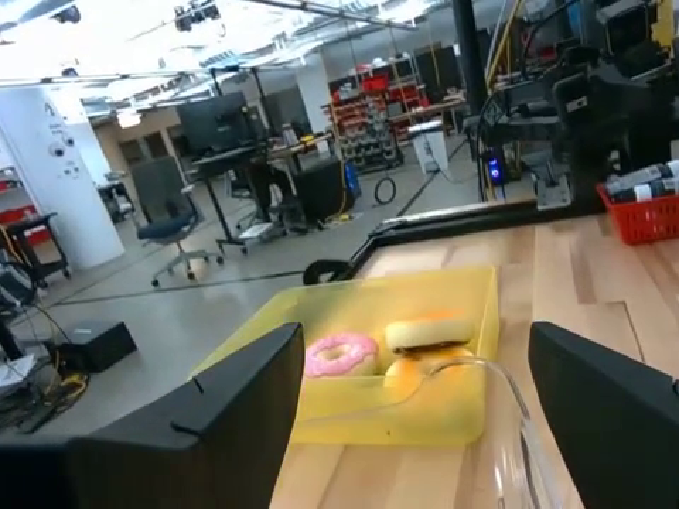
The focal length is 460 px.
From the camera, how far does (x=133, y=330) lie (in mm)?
3684

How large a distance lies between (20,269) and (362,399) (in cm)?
354.8

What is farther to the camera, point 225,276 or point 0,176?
point 0,176

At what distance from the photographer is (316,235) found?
4821mm

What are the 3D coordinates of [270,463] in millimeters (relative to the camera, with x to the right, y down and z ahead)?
(-12, 38, 84)

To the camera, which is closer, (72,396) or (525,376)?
(525,376)

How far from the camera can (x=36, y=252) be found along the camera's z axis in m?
5.94

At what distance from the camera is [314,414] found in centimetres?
36.4

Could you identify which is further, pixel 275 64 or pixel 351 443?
pixel 275 64

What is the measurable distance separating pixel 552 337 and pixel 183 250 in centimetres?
513.3

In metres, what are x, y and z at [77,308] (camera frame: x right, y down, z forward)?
(-2.583, 0.541, 4.722)

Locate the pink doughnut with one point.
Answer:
[343,352]

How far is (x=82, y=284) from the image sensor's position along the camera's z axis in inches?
222.24

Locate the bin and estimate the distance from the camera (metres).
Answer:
(344, 416), 0.353 metres

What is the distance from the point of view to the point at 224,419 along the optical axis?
65 mm

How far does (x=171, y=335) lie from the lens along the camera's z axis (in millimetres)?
3355

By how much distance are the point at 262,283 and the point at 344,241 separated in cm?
89.1

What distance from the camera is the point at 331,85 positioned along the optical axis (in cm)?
557.6

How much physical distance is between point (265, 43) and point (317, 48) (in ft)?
2.01
